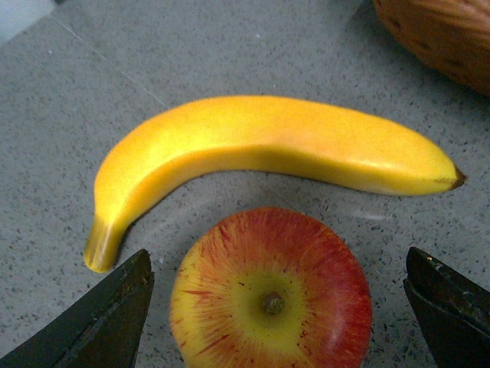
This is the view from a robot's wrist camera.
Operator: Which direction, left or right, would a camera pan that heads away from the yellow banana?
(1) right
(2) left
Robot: (2)
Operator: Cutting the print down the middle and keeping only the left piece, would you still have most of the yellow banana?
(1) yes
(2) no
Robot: (2)
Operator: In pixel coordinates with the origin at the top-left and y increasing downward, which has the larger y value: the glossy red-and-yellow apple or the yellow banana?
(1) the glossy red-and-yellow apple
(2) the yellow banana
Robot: (1)
